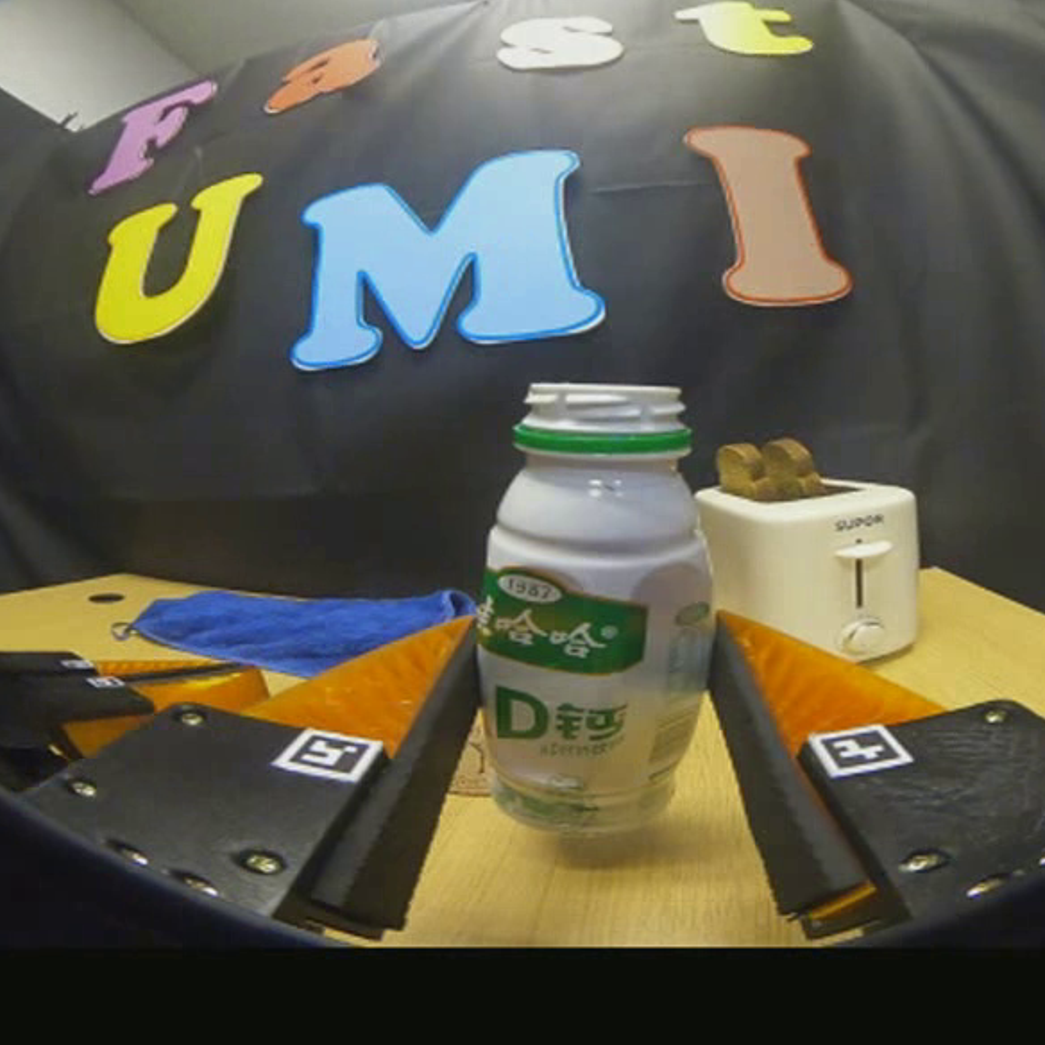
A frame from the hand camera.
**How wide do my fingers need to spread to hold the bottle at (598, 577) in mm?**
52 mm

**Give me the range from the camera to the white toaster at (813, 555). Use mm.**
322 mm

**Give me the range from the camera to the bottle at (598, 577). Use mm.**
115 mm

